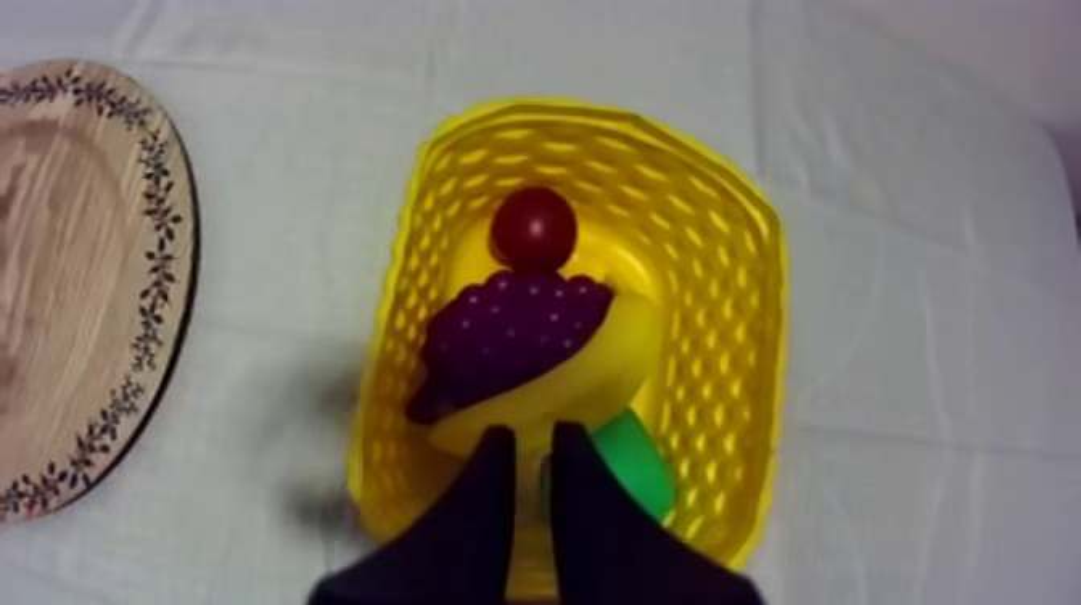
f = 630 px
Operator: Determine whether the small red fruit near 534,226 is narrower than 0.024 meters.
Options: Yes | No
Robot: No
Operator: what is distance between the small red fruit near 534,226 and the yellow basket near 681,240
Options: 0.023 meters | 0.044 meters | 0.085 meters
Robot: 0.085 meters
